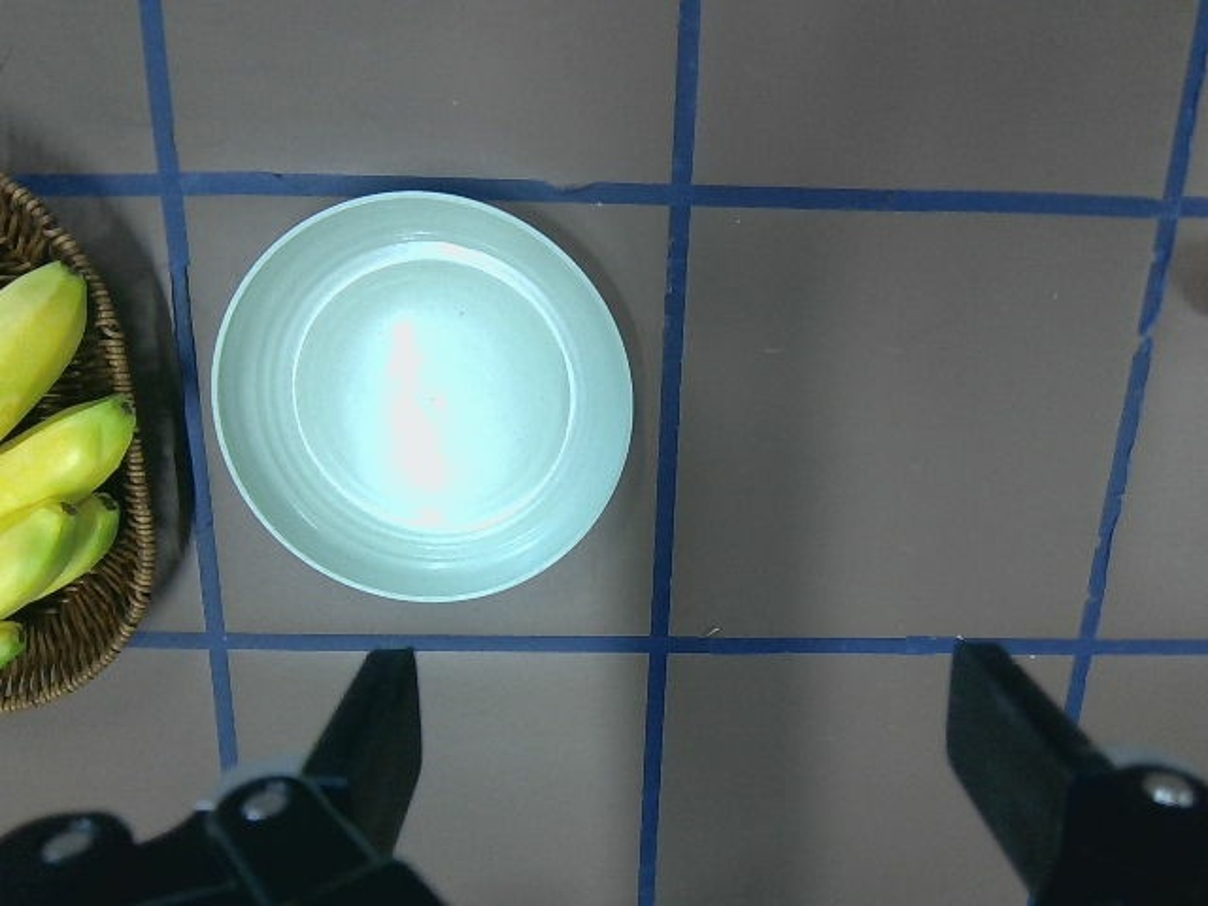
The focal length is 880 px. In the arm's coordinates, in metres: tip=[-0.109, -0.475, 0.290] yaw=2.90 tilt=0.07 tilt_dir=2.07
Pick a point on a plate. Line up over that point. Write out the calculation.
Plate: pixel (421, 395)
Going straight down, the gripper lands at: (628, 386)
Offset right in the picture: about -0.101 m
Offset up in the picture: about -0.004 m
Picture right, in the arm's axes = (cos(yaw), sin(yaw)) = (cos(2.90), sin(2.90)) = (-0.971, 0.239)
Picture up, in the arm's axes = (-sin(yaw), cos(yaw)) = (-0.239, -0.971)
Move = offset right * picture right + offset up * picture up = -0.101 * (-0.971, 0.239) + (-0.004) * (-0.239, -0.971) = (0.099, -0.020) m
Target = tip + move = (-0.109, -0.475) + (0.099, -0.020) = (-0.010, -0.495) m
Distance to move = sqrt(0.099^2 + (-0.020)^2) = 0.101 m
Lined up before moving (within 0.02 m)? 0.101 >= 0.02, so no
